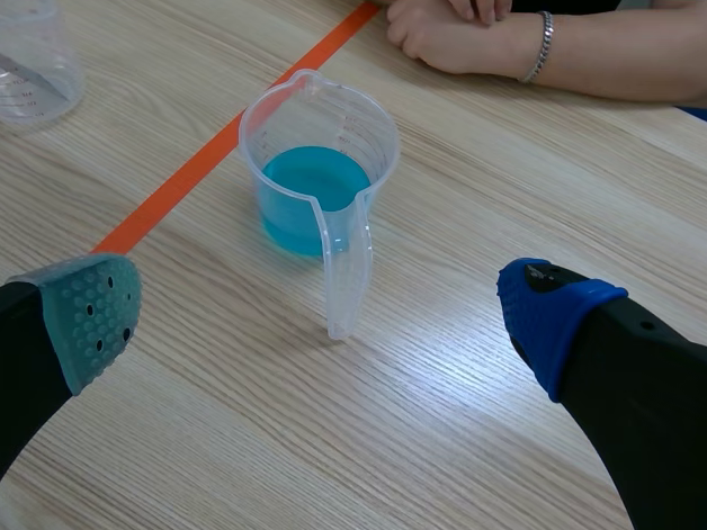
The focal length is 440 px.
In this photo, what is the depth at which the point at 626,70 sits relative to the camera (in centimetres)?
41.2

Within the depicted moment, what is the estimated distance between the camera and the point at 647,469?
0.070 metres

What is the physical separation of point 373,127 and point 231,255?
0.130m

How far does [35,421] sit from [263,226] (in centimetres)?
24.5

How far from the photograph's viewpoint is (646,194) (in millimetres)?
389

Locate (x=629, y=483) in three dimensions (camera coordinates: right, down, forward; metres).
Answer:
(0.047, 0.037, 0.074)

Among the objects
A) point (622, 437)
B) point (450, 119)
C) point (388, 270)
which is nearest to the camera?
point (622, 437)

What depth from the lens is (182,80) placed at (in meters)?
0.381

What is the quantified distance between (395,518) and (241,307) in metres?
0.157

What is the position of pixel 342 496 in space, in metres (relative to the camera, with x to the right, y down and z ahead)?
(-0.006, 0.131, 0.249)

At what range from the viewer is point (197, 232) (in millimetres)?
314

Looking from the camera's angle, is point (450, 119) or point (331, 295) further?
point (450, 119)

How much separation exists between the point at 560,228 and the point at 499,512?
21.9cm

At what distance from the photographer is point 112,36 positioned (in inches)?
15.56

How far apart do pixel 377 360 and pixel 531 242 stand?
6.35 inches

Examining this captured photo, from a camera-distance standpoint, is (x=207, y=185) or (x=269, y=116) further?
(x=207, y=185)

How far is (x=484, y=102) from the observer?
1.369 ft

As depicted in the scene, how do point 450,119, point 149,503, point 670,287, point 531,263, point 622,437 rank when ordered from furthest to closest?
point 450,119 > point 670,287 > point 149,503 > point 531,263 > point 622,437

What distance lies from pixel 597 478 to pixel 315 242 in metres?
0.232

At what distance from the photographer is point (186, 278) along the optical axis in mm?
297

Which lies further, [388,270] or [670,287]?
[670,287]

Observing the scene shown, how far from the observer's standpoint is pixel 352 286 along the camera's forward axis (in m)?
0.244

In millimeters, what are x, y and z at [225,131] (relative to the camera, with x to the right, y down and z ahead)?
(-104, -110, 360)
